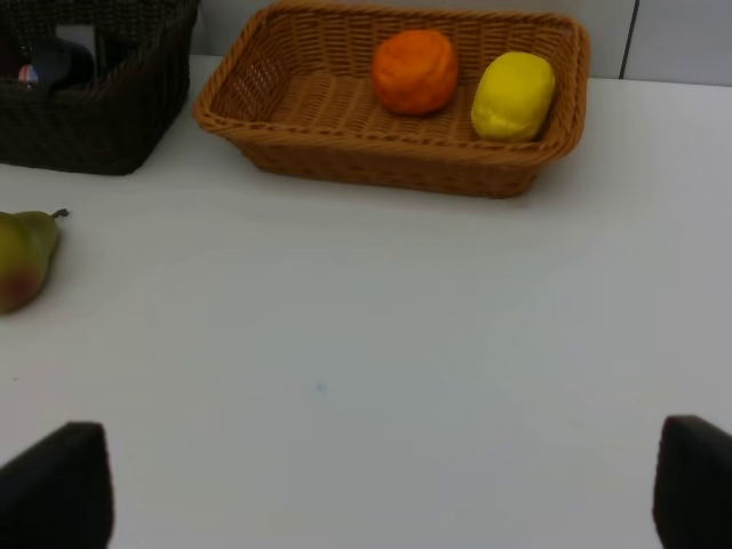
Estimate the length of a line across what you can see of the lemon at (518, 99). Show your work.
Real size: about 5.7 cm
Opposite edges: (478, 86), (548, 109)
Size in the image = sqrt((548 - 478)^2 + (109 - 86)^2) = 74 px
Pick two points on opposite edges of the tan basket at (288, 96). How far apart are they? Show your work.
Real size: about 29.7 cm
Opposite edges: (205, 88), (585, 109)
Size in the image = sqrt((585 - 205)^2 + (109 - 88)^2) = 381 px
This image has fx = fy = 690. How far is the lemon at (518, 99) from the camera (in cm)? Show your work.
Depth = focal length * real size / size in the image = 690 * 5.7 / 74 = 53.1 cm
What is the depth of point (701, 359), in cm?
43.2
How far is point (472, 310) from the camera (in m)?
0.47
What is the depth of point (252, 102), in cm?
60.6
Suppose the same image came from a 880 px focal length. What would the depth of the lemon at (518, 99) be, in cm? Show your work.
Depth = focal length * real size / size in the image = 880 * 5.7 / 74 = 67.8 cm
